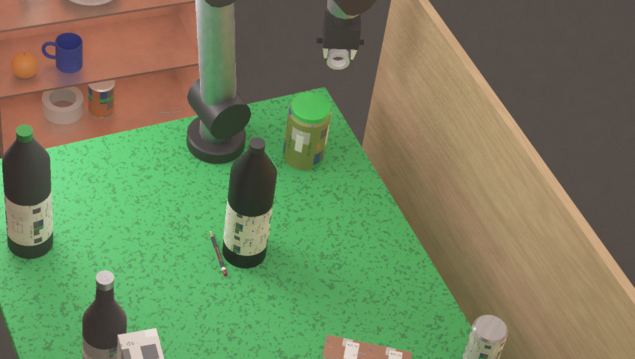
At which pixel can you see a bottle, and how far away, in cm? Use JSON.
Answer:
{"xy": [249, 206], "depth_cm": 262.0}

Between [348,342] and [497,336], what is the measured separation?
11.30 inches

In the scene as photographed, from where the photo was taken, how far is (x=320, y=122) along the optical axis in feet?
9.368

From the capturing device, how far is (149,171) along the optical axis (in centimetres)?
290.0

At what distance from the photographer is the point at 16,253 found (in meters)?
2.706

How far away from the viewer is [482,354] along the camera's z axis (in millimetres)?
2576

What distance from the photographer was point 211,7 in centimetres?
263.2

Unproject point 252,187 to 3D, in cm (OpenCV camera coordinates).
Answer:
(-12.0, 1.5, 258.3)

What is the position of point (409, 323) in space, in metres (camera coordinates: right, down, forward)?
(0.178, 0.280, 2.709)

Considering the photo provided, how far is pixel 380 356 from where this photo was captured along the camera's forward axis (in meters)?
2.636

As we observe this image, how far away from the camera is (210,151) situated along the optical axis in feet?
9.551

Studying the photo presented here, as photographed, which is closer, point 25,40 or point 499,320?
point 499,320

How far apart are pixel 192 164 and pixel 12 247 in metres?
0.432

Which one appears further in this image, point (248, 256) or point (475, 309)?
point (475, 309)

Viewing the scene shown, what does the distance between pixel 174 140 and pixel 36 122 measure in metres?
1.034

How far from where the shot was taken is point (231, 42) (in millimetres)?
2727

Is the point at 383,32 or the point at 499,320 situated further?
the point at 383,32

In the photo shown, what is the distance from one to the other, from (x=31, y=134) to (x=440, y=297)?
2.811 ft
